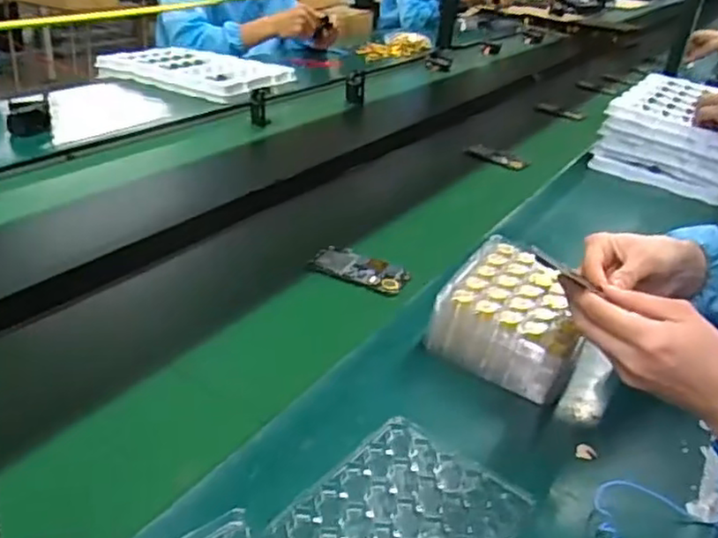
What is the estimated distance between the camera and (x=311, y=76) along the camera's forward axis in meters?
2.07

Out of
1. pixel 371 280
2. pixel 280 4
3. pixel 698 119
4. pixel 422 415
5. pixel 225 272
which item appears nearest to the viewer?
pixel 422 415

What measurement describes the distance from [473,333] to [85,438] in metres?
0.37

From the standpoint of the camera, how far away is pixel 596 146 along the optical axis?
1.29 meters

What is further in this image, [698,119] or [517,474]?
[698,119]

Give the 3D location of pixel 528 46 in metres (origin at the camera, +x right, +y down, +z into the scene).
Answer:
(0.651, -0.854, 2.561)

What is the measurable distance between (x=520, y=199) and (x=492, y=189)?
2.71 inches

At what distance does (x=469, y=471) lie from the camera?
0.56 m

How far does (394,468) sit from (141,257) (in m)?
0.45

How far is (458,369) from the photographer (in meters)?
0.69

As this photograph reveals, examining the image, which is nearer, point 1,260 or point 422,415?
point 422,415

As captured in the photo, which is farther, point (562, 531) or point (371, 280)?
point (371, 280)

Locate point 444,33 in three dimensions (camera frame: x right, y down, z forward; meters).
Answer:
(0.282, -0.779, 2.213)

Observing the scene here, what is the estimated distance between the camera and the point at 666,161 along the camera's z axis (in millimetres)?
1242

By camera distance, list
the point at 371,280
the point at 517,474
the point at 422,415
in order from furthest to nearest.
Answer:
the point at 371,280 > the point at 422,415 > the point at 517,474

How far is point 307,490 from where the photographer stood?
1.705 feet

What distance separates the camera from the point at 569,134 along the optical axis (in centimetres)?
148.6

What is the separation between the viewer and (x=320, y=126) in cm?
152.0

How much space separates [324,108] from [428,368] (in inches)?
38.30

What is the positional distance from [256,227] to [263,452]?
0.46 m

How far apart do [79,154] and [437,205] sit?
59.9 cm

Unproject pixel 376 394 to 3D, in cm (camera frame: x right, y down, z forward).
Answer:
(1.6, 11.8, 62.5)

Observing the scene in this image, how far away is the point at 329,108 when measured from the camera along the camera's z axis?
1503mm
